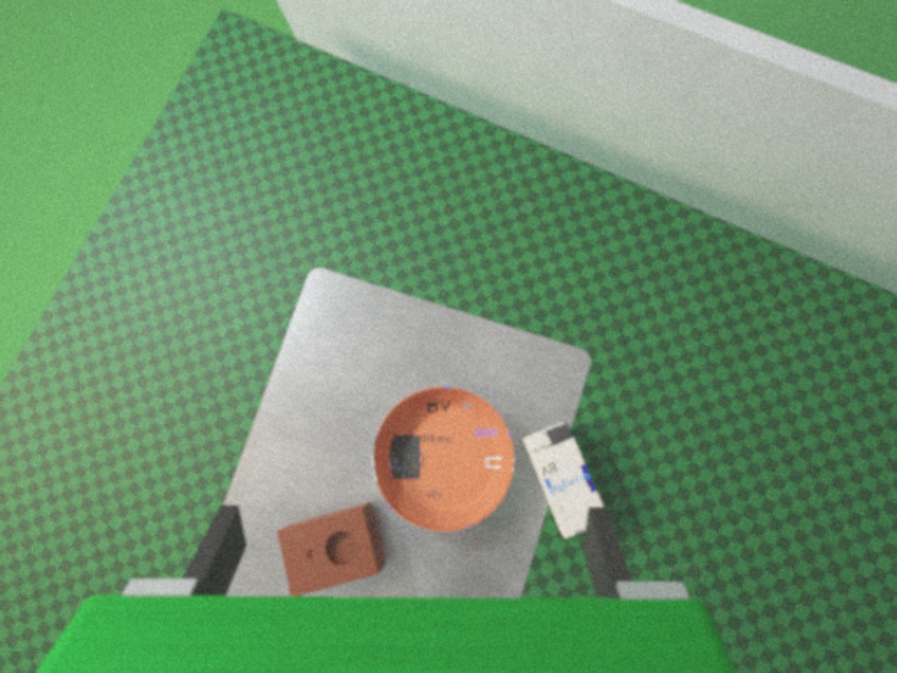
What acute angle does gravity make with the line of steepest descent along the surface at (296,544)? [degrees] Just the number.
90
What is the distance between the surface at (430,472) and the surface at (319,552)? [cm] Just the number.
12
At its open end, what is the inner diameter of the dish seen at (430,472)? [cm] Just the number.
12
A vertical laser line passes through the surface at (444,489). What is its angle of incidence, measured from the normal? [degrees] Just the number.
0
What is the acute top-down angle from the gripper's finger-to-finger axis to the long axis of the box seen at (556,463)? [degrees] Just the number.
68
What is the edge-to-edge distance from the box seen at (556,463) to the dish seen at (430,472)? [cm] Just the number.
1
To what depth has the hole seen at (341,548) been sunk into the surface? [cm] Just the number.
1
